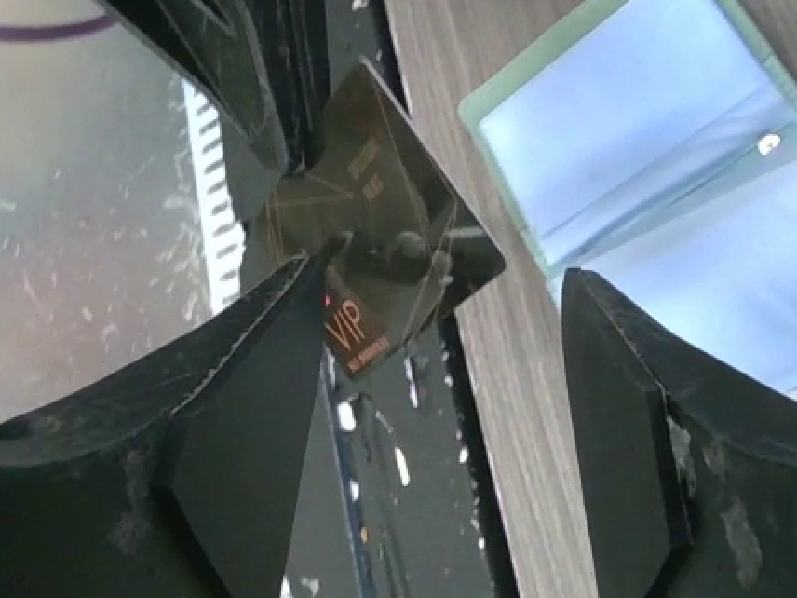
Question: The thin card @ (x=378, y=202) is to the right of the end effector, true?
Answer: no

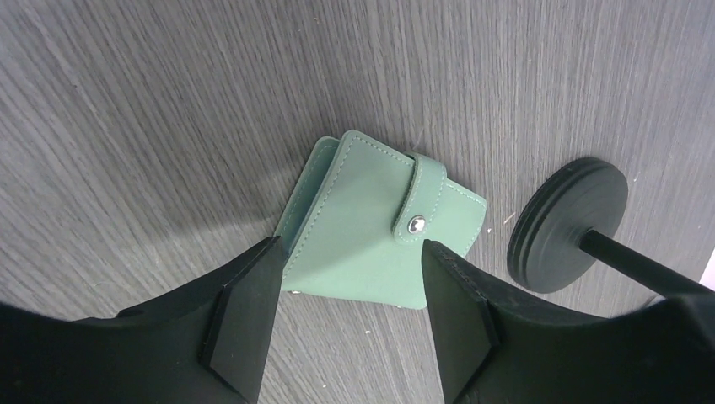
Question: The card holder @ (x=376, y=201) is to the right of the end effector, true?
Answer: yes

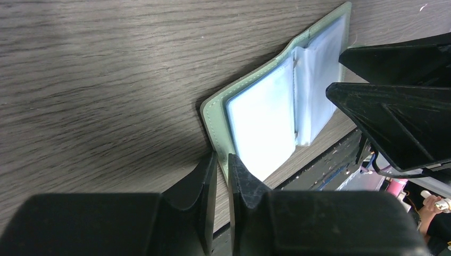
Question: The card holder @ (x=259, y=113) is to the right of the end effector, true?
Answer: yes

